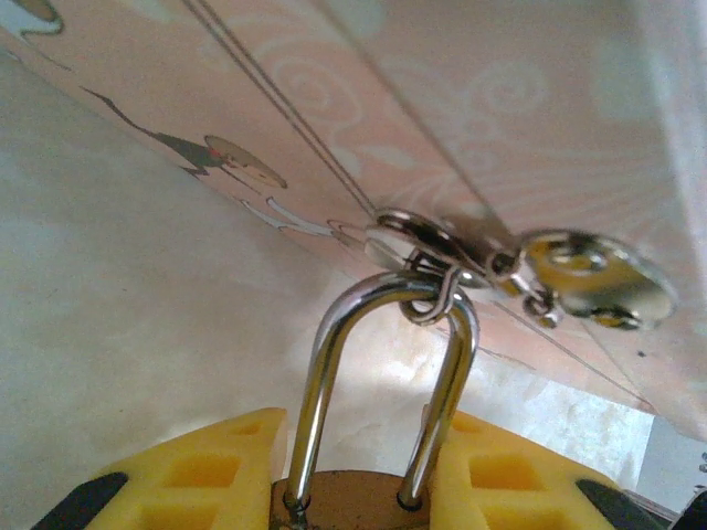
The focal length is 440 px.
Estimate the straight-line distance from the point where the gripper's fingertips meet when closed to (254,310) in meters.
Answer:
0.035

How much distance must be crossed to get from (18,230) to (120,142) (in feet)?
0.075

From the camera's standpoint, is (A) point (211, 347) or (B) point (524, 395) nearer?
(A) point (211, 347)

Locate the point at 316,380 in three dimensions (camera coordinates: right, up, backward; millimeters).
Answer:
(-5, -18, -71)

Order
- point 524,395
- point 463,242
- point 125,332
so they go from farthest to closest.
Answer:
point 524,395, point 125,332, point 463,242

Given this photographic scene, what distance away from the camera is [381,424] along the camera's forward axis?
5.71 inches

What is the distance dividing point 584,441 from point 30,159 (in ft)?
1.125

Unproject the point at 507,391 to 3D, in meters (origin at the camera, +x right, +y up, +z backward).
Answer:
(0.076, -0.058, -0.204)

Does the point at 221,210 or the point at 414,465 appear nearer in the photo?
the point at 414,465

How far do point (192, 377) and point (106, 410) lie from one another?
0.018 meters

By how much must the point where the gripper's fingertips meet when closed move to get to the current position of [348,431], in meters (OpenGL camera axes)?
(0.000, -0.016, -0.041)

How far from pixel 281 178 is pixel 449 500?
5.5 cm

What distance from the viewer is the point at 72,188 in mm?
76

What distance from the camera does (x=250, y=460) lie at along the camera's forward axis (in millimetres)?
68

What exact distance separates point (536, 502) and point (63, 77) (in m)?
0.093

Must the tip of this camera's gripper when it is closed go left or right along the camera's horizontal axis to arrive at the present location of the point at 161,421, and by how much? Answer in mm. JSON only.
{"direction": "left", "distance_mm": 41}

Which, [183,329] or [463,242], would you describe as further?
[183,329]

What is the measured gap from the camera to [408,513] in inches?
2.97

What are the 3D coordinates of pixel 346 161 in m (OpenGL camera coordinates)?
(0.000, 0.014, -0.056)

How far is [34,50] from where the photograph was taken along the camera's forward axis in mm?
62

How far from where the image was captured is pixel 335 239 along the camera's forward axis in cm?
9.3

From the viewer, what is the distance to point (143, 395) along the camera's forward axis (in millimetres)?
90

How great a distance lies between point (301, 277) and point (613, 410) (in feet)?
1.076

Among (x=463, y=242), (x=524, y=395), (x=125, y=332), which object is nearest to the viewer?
(x=463, y=242)

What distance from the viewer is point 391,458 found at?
15.2cm

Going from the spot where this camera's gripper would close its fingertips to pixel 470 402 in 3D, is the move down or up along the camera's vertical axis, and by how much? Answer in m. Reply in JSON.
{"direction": "down", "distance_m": 0.022}

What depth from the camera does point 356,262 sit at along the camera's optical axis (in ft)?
0.345
